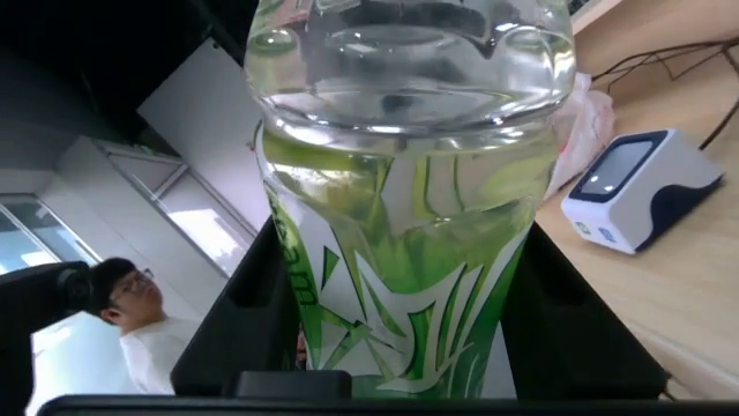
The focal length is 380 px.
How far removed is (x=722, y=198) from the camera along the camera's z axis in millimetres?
359

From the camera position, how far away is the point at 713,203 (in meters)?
0.36

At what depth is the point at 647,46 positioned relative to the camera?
0.76 metres

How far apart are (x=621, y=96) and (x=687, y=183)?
0.47m

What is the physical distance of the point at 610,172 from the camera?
0.42 metres

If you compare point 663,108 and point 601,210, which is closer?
point 601,210

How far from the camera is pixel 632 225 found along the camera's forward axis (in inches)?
14.99

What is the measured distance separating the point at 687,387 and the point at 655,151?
22.3 cm

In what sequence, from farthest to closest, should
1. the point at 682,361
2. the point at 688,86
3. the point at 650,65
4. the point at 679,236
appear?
the point at 650,65, the point at 688,86, the point at 679,236, the point at 682,361

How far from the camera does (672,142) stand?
37.3 cm

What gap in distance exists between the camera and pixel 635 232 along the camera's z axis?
38.1 centimetres

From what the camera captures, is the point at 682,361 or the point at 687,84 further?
the point at 687,84

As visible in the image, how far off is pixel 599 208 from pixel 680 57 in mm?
500

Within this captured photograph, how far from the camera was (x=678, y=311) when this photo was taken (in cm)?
30.5

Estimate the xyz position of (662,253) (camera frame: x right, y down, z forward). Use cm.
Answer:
(28.2, 4.5, 36.3)

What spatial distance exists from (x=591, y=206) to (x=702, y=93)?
0.31m

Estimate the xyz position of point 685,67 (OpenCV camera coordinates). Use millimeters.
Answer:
(529, -233, 633)

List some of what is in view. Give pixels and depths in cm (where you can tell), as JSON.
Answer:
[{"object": "bottle", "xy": [404, 231]}, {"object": "scanner", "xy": [641, 191], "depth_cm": 37.8}]
